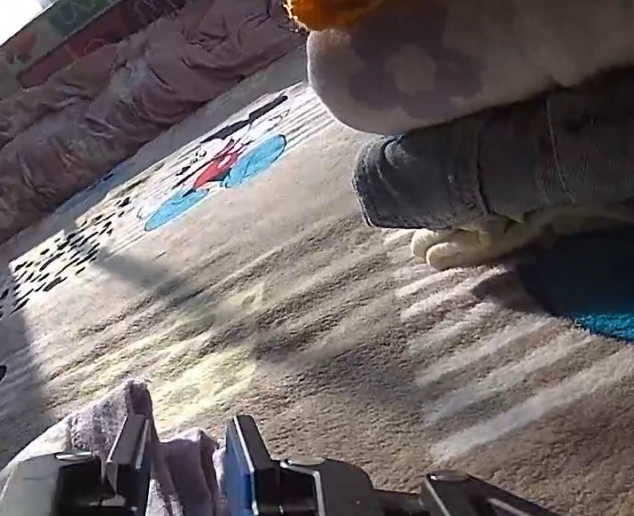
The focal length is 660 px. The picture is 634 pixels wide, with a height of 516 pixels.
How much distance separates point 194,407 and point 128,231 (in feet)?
1.60

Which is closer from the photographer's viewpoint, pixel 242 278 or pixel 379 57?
pixel 379 57

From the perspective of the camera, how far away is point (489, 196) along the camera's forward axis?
262 mm

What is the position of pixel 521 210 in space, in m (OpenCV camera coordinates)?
(0.084, -0.019, 0.261)

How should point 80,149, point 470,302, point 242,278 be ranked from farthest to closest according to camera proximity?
point 80,149, point 242,278, point 470,302

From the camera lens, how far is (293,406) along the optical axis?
28.8 cm

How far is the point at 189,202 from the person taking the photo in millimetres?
715

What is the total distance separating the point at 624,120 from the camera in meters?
0.21

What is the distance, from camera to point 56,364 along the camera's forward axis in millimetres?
483

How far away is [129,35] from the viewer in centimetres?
166.9

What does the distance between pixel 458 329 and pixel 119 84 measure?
1.39 meters

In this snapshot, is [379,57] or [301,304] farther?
[301,304]

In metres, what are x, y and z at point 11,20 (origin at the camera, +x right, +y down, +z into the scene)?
(-0.865, -0.706, 1.692)

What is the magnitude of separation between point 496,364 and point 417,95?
0.347 feet

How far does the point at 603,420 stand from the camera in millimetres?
185

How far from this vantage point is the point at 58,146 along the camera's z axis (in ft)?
4.68

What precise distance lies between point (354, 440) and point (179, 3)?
1.63m

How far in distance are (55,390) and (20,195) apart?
1126mm

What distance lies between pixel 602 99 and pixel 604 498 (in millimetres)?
133

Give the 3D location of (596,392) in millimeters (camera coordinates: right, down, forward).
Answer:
(92, 41, 197)

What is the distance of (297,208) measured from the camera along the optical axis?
0.49 metres

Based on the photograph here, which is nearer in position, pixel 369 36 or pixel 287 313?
pixel 369 36

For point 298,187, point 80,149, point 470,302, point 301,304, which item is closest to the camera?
point 470,302
